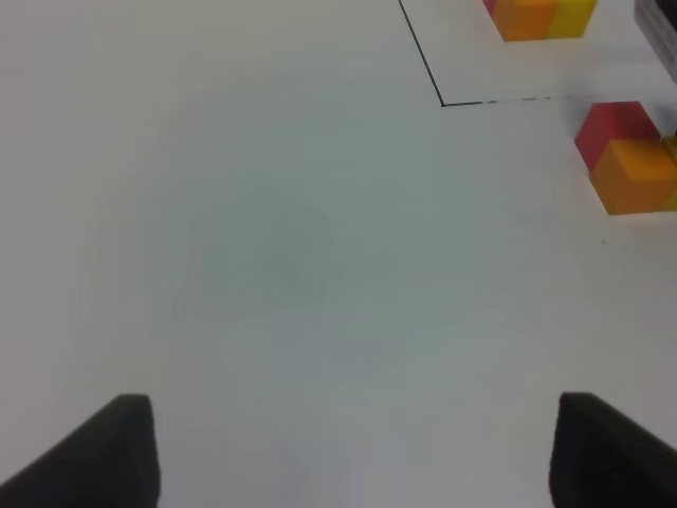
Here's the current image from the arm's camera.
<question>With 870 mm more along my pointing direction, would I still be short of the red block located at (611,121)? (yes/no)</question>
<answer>No</answer>
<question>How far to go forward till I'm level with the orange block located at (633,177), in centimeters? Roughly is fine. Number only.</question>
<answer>34</answer>
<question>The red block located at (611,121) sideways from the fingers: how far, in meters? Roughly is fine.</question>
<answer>right 0.20</answer>
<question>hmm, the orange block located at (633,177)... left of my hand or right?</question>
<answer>right</answer>
